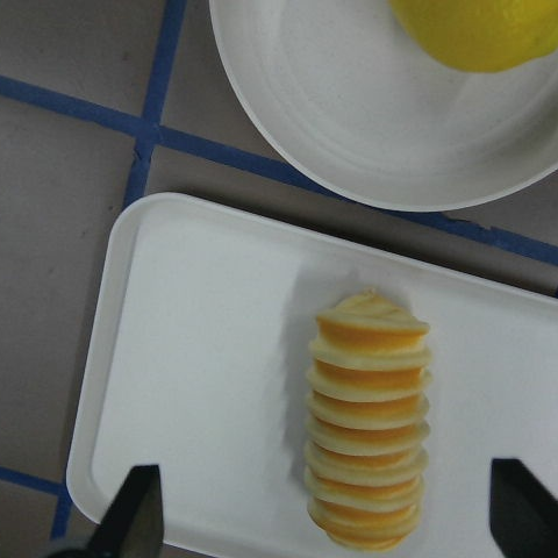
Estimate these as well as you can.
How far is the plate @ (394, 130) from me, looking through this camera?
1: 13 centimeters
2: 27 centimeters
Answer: 2: 27 centimeters
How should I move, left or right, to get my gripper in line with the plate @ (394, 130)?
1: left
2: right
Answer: 2: right
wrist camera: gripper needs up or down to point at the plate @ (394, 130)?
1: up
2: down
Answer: 1: up
